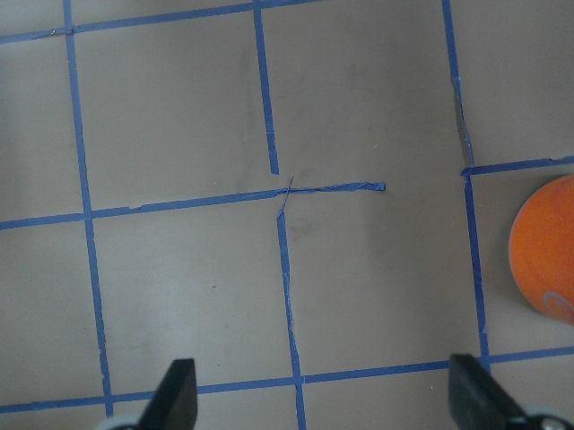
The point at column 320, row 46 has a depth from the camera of 53 cm.
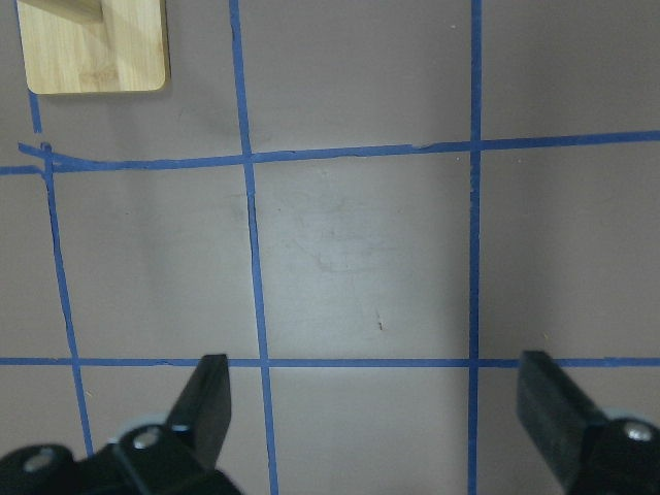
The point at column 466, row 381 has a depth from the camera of 52 cm.
